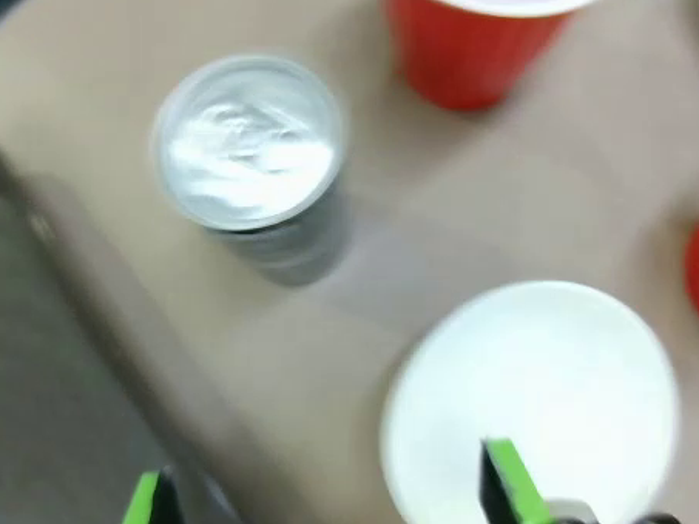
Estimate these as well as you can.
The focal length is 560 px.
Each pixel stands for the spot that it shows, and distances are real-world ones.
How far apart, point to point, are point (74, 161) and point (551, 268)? ~24.4 cm.
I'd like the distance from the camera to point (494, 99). ~27.0 cm.
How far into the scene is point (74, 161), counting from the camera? ~25.3 cm.
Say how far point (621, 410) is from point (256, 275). ~17.9 cm.
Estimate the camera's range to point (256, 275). ~25.3 cm.
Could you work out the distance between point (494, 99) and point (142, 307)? ~20.0 cm.
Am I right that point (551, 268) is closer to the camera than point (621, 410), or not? No.
